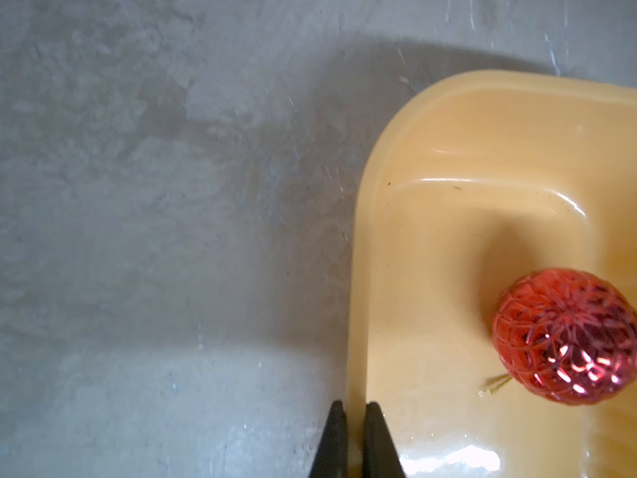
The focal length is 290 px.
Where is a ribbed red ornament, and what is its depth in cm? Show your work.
Location: (567, 324)
Edge pixels: (544, 397), (594, 275)
Span in pixels = sqrt((594 - 544)^2 + (397 - 275)^2) = 132 px
Physical span: about 5.7 cm
Distance from the camera = focal length * physical span / span in pixels = 290 * 5.7 / 132 = 12.5 cm
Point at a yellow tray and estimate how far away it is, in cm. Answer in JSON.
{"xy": [524, 173], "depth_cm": 15.9}
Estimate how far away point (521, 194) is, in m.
0.163
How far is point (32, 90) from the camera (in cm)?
13.5
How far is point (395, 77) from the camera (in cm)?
16.0
